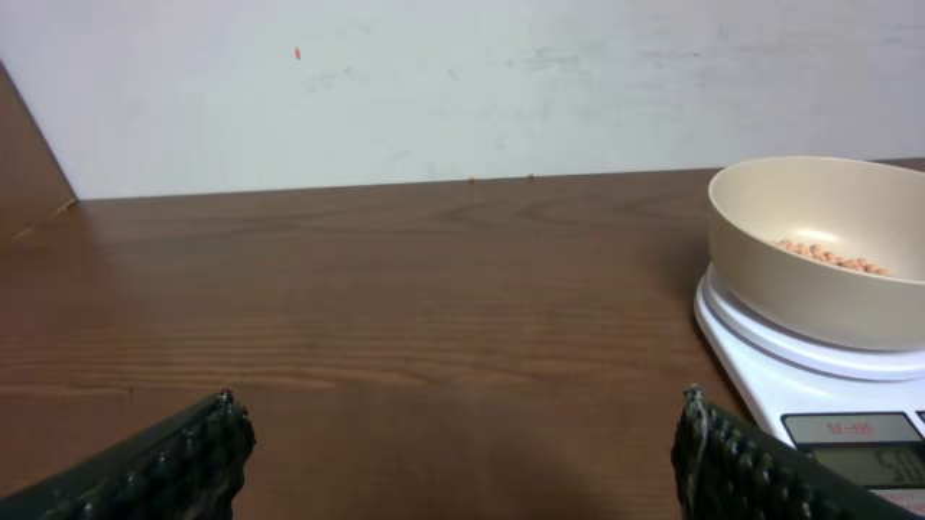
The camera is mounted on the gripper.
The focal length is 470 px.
the grey display @ (869, 464) target offset from the gripper tips (millimetres; positive means right and down and forward) = +202, +121, +94
the scale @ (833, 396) left or right of hand = right
fingertips to the bowl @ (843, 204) along approach axis (millimetres) = 257
the bowl L-R distance from jaws (millimetres; positive means right) = +279
